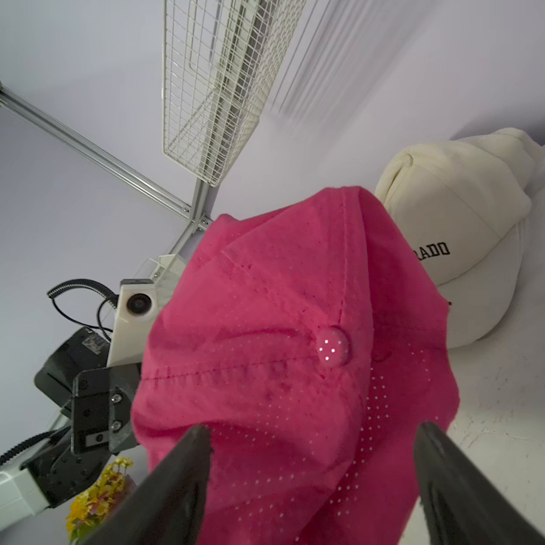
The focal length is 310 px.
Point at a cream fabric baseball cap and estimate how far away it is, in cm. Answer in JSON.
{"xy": [449, 191], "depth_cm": 32.0}
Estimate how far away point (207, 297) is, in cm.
14.9
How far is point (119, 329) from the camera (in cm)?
29.6
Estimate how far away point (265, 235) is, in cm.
14.9
